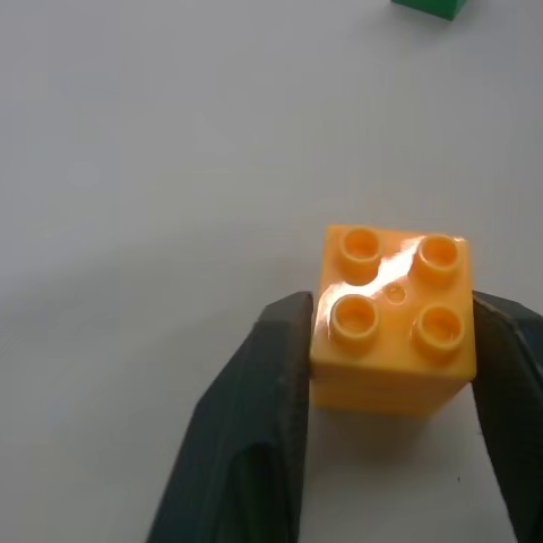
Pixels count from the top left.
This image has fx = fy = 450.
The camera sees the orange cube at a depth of 3 inches.
